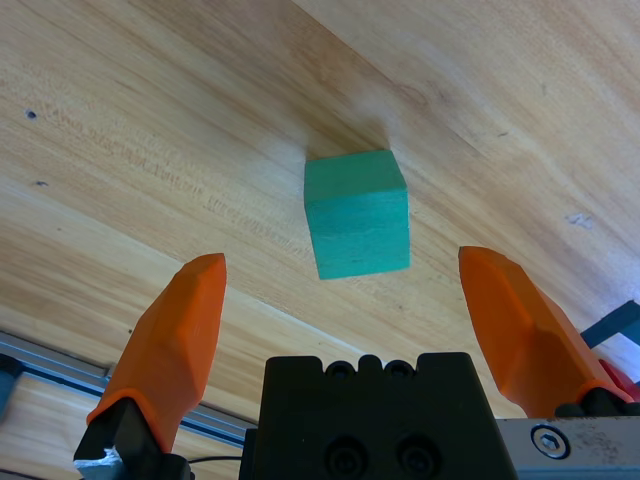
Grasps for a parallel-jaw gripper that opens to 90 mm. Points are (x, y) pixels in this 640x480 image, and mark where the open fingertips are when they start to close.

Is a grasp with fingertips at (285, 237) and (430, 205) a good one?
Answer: Yes

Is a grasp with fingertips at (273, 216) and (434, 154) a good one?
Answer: Yes

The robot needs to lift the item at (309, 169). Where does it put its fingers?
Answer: [[288, 212], [421, 191]]

